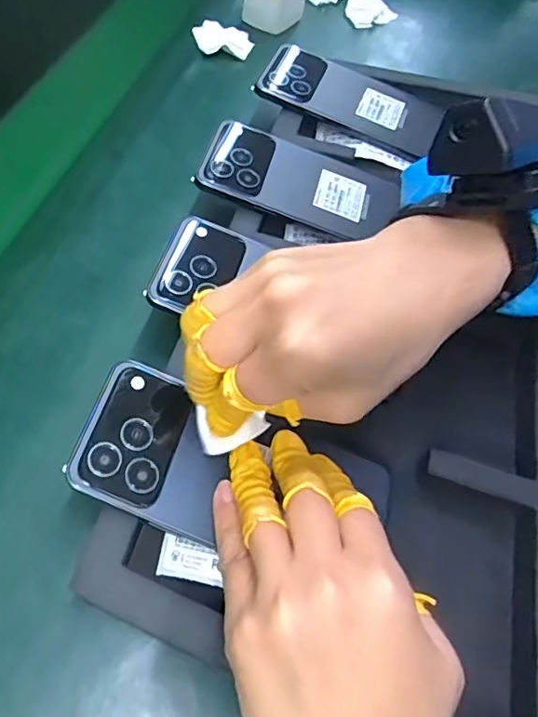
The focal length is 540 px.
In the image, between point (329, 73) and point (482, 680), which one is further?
point (329, 73)

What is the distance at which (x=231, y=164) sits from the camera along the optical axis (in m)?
0.381

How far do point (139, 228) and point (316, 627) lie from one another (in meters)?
0.298

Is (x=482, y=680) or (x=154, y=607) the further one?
(x=482, y=680)

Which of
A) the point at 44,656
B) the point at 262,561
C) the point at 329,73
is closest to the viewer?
the point at 262,561

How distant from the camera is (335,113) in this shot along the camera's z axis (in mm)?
443

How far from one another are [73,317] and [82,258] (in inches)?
2.03

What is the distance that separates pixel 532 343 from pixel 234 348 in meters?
0.200

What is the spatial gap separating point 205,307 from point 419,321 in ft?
0.294

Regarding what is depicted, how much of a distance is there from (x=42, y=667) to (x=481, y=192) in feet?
0.990

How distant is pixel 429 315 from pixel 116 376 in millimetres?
160

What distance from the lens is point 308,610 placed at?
0.728 ft

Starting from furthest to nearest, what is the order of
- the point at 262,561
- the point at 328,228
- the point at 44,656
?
the point at 328,228
the point at 44,656
the point at 262,561

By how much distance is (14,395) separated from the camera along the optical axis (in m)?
0.320

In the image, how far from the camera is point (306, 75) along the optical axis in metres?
0.452

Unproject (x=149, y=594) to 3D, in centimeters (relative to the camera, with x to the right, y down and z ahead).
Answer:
(-6.0, 10.8, 26.2)

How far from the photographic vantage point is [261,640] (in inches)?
8.79

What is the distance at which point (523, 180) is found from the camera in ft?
0.799

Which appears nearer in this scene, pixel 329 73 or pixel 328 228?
pixel 328 228

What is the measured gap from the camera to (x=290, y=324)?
0.710 feet

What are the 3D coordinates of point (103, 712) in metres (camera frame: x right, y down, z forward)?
(-0.082, 0.164, 0.265)

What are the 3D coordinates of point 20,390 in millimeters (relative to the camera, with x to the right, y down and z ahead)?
(-161, 19, 323)

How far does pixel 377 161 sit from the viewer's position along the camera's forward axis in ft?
1.473
